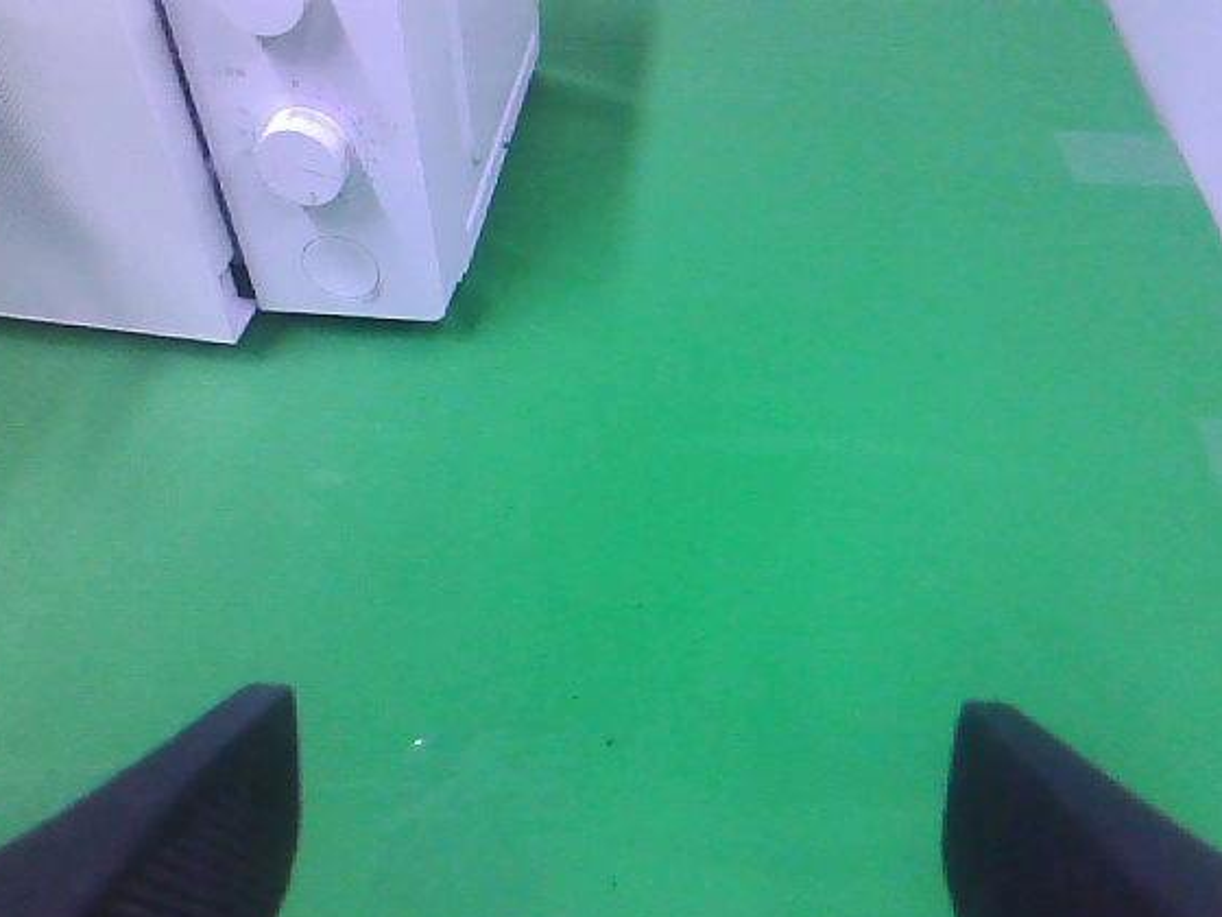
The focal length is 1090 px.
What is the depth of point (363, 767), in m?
0.390
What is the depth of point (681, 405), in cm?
51.1
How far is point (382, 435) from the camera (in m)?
0.497
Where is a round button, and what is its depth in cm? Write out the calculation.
Location: (302, 147)
Endpoints: (283, 198), (325, 114)
Apparent size = √((325 - 283)² + (198 - 114)²) = 94 px
Physical size ≈ 3.9 cm
Depth = focal length × physical size / apparent size = 1090 × 3.9 / 94 = 45.2 cm
